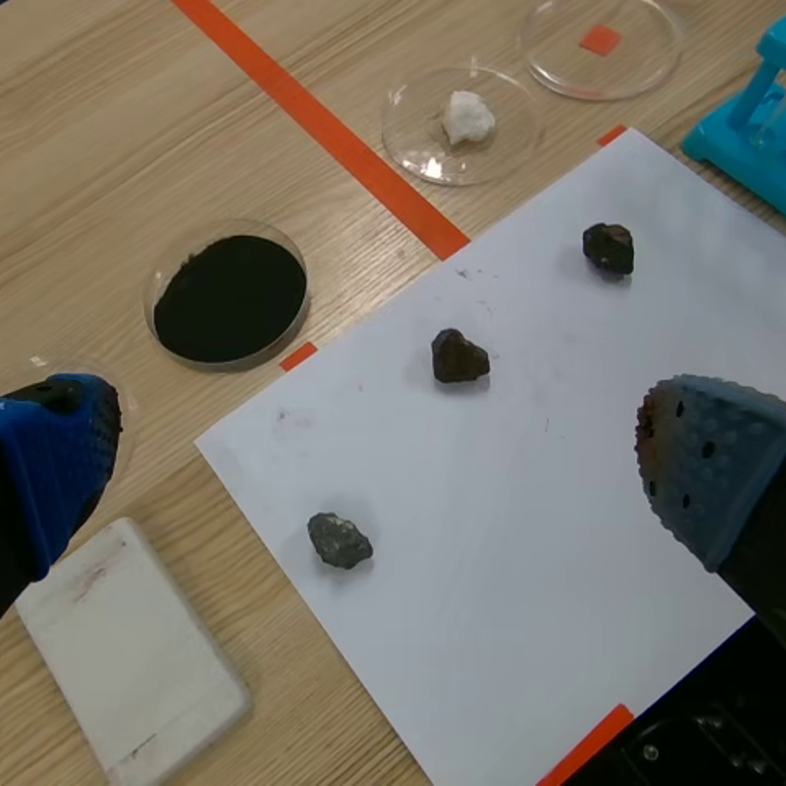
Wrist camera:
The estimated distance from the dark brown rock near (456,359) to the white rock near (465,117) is sixteen centimetres.
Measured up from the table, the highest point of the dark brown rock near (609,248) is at two centimetres.
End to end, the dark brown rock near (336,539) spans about three centimetres.
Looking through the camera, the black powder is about thirty-five centimetres away.
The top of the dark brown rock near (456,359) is two centimetres above the table.
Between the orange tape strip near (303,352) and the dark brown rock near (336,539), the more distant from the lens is the orange tape strip.
